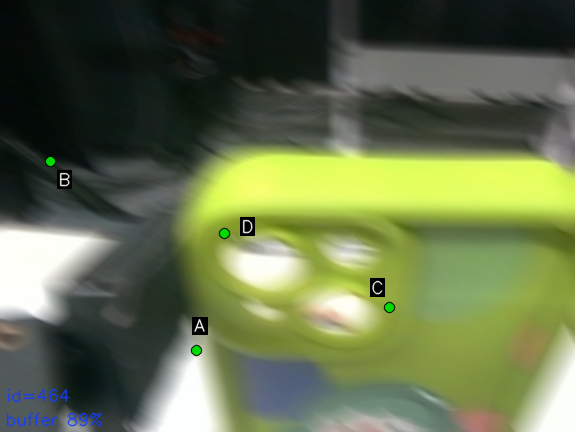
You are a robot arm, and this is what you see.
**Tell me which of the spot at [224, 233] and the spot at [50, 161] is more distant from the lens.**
the spot at [50, 161]

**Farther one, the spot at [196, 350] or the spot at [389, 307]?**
The spot at [196, 350], by depth.

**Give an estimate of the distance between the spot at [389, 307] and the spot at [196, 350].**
They're about 322 millimetres apart.

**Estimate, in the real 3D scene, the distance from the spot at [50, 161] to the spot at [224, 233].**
approx 1620 millimetres

